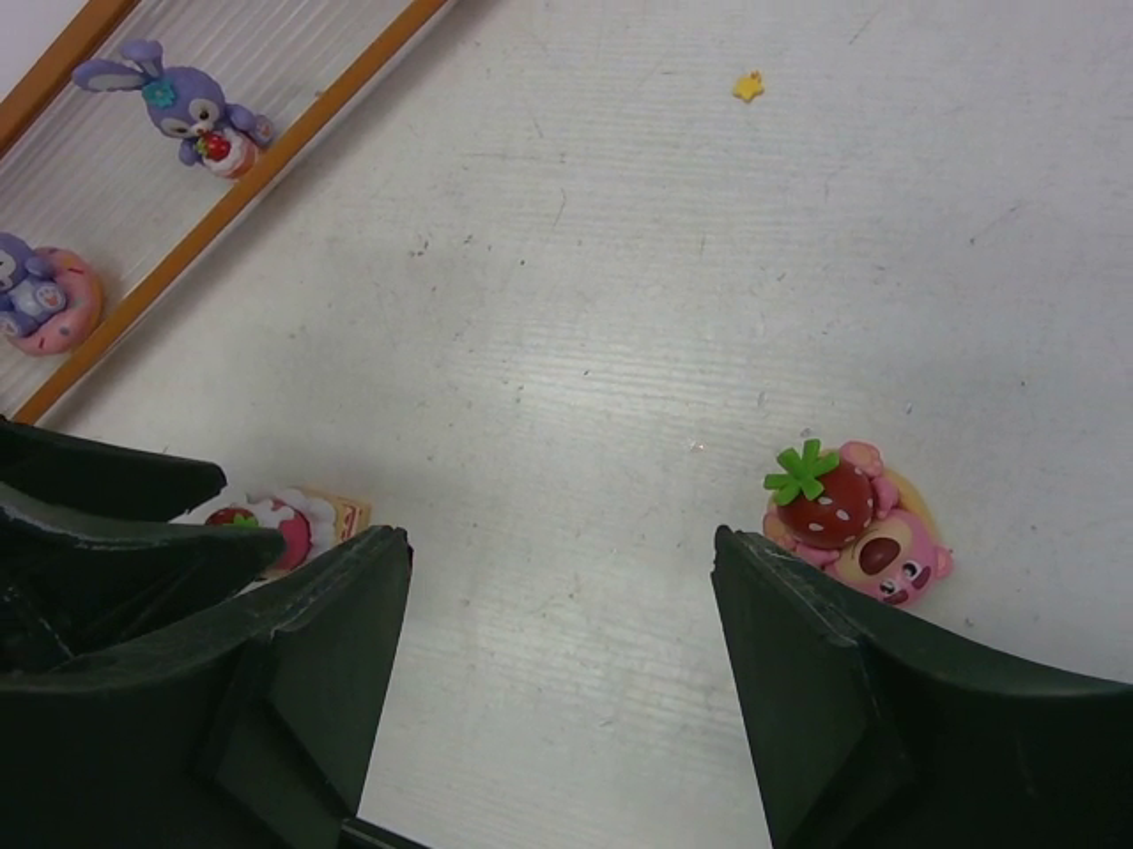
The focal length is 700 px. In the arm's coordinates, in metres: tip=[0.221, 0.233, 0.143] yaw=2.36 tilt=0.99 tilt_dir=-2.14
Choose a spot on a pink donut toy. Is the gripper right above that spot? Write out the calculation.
Pink donut toy: at (77, 278)
Spot straight below the gripper: (665, 499)
Gap right in the image ≈ -0.317 m
Gap up in the image ≈ 0.118 m
Image right, in the arm's axes = (cos(yaw), sin(yaw)) = (cos(2.36), sin(2.36)) = (-0.710, 0.704)
Image up, in the arm's axes = (-sin(yaw), cos(yaw)) = (-0.704, -0.710)
Move = gap right · image right + gap up · image up = -0.317 · (-0.710, 0.704) + 0.118 · (-0.704, -0.710) = (0.142, -0.307) m
Target = tip + move = (0.221, 0.233) + (0.142, -0.307) = (0.363, -0.074) m
Distance to move = √(0.142² + (-0.307)²) = 0.338 m
Lined up (within 0.02 m)? 0.338 ≥ 0.02, so no
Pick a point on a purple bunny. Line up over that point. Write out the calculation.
Purple bunny: at (186, 105)
Spot straight below the gripper: (665, 499)
Gap right in the image ≈ -0.221 m
Gap up in the image ≈ 0.187 m
Image right, in the arm's axes = (cos(yaw), sin(yaw)) = (cos(2.36), sin(2.36)) = (-0.710, 0.704)
Image up, in the arm's axes = (-sin(yaw), cos(yaw)) = (-0.704, -0.710)
Move = gap right · image right + gap up · image up = -0.221 · (-0.710, 0.704) + 0.187 · (-0.704, -0.710) = (0.025, -0.288) m
Target = tip + move = (0.221, 0.233) + (0.025, -0.288) = (0.246, -0.055) m
Distance to move = √(0.025² + (-0.288)²) = 0.289 m
Lined up before the move (within 0.02 m)? 0.289 ≥ 0.02, so no
